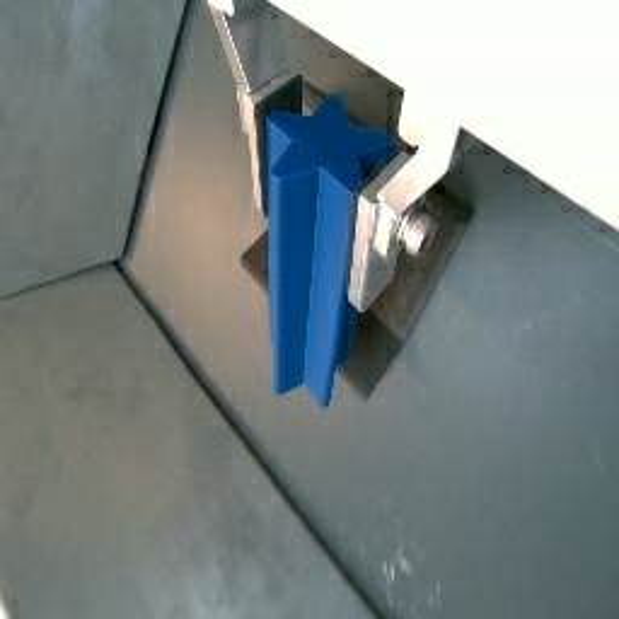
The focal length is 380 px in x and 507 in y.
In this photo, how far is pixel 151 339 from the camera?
1.243ft

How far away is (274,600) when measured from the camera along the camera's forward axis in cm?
29.4

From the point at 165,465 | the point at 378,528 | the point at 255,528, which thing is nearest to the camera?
the point at 378,528

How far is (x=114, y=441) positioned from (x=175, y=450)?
58 mm

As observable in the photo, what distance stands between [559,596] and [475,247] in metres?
0.17

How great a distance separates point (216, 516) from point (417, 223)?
282 mm

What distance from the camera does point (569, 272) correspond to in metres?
0.21

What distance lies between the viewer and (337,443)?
299 mm

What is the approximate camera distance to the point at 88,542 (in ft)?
1.04

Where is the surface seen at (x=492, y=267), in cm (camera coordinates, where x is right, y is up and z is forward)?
(11.5, 1.9, 22.7)

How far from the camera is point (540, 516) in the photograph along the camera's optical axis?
230 millimetres

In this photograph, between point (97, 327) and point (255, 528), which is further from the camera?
point (97, 327)

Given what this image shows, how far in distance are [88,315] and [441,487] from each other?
35.7cm

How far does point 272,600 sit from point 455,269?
0.23 meters

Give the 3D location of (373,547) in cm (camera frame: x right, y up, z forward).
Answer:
(5.5, -14.0, 29.3)

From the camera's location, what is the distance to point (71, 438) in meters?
0.35

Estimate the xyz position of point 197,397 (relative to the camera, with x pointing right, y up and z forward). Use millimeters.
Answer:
(-100, -63, 355)

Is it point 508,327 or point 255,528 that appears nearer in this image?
point 508,327

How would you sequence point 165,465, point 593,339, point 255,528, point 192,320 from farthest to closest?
point 192,320 > point 165,465 > point 255,528 > point 593,339

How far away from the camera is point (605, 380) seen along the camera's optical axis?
0.673ft

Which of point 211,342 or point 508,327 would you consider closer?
point 508,327

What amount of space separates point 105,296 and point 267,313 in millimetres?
198

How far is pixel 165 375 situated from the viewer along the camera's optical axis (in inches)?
14.35
